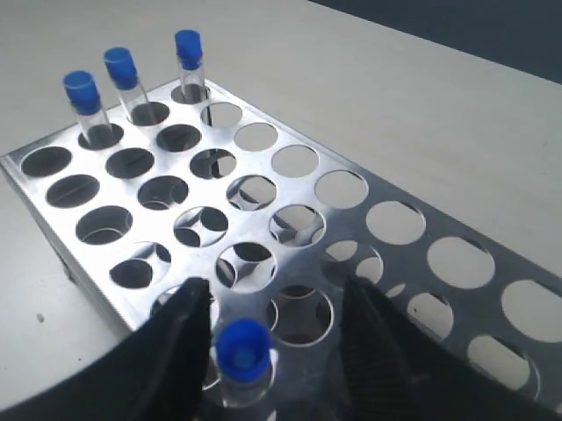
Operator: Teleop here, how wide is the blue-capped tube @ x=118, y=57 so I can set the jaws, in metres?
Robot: Around 0.010 metres
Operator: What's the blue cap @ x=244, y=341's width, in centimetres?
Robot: Around 1.1 centimetres
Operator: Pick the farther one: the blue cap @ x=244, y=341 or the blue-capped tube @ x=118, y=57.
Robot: The blue-capped tube
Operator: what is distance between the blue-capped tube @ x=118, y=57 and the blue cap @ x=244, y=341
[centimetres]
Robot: Around 14.2 centimetres
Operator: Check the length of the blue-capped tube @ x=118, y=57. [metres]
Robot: Around 0.041 metres
